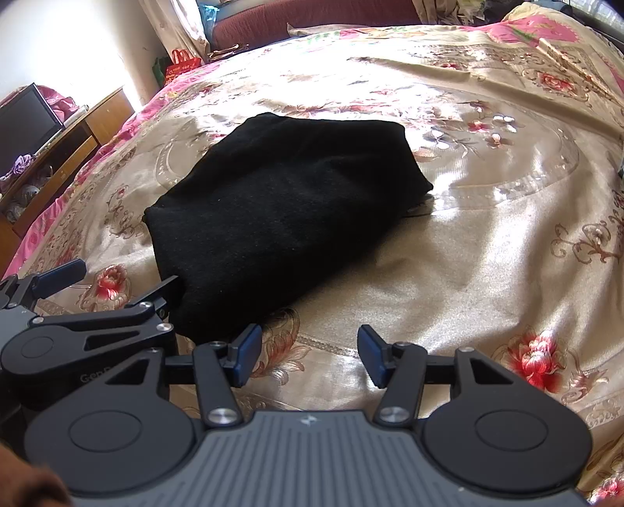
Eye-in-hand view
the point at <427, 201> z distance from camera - 25.6 centimetres
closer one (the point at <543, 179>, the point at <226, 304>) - the point at <226, 304>
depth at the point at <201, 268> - 18.9 centimetres
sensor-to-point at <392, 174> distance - 23.4 centimetres
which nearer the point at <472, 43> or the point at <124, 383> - the point at <124, 383>
